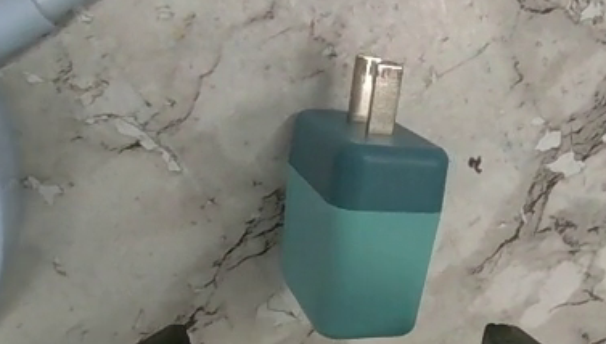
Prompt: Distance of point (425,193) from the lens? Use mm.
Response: I'd estimate 149 mm.

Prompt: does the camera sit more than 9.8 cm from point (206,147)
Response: yes

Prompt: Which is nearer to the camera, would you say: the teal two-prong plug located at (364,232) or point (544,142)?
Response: The teal two-prong plug located at (364,232) is in front.

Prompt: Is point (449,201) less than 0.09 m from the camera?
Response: no

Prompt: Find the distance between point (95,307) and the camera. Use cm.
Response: Close to 17.8 cm.

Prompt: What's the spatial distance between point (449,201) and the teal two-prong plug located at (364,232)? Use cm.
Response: The distance is about 6.0 cm.

